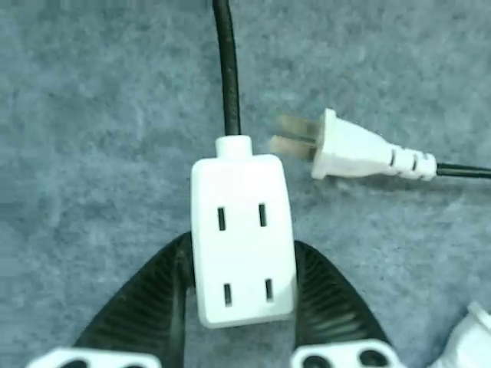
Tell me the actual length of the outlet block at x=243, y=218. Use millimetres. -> 61
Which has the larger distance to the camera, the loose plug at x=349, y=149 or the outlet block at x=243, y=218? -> loose plug
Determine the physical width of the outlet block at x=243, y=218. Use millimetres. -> 33
